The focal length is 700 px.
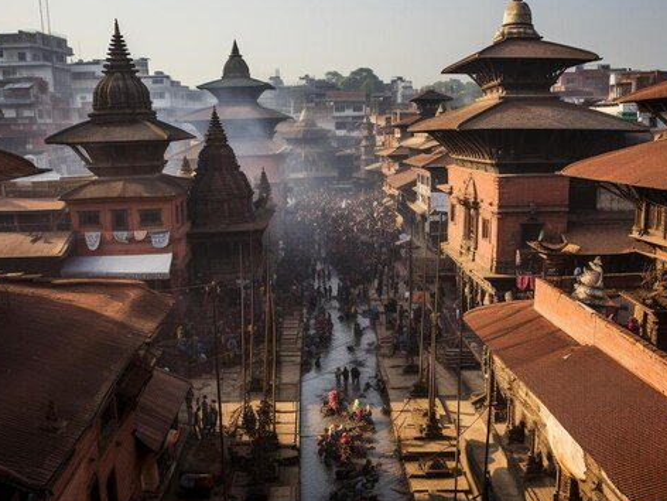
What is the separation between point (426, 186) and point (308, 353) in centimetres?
1779

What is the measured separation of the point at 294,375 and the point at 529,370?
1411 centimetres

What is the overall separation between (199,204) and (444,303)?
502 inches

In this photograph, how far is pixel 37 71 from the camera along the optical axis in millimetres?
78915

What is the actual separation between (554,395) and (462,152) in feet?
66.1

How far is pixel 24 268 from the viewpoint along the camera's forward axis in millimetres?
27423

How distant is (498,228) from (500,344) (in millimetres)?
11295

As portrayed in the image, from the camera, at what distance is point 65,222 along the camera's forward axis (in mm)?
31254

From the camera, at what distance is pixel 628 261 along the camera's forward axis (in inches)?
1000

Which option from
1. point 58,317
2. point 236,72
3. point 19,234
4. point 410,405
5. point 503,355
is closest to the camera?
point 58,317

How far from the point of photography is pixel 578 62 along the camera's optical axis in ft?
91.7

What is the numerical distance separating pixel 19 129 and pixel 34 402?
55143mm

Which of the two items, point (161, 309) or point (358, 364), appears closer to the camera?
point (161, 309)

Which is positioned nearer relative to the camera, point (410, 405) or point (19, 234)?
point (410, 405)

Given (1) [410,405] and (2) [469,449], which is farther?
(1) [410,405]

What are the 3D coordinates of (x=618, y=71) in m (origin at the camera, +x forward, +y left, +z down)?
(73.87, -29.87, -18.73)

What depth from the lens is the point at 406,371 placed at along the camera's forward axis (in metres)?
26.7

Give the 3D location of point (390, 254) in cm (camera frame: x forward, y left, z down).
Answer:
(4347, -356, 23)

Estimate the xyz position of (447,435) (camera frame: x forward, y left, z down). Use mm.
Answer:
(20735, -3393, 5500)

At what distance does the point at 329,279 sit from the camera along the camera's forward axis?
43344 mm

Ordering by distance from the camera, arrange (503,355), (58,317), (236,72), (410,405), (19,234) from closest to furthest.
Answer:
(58,317) → (503,355) → (410,405) → (19,234) → (236,72)

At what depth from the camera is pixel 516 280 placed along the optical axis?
26387 millimetres

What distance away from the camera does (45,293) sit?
1459 cm
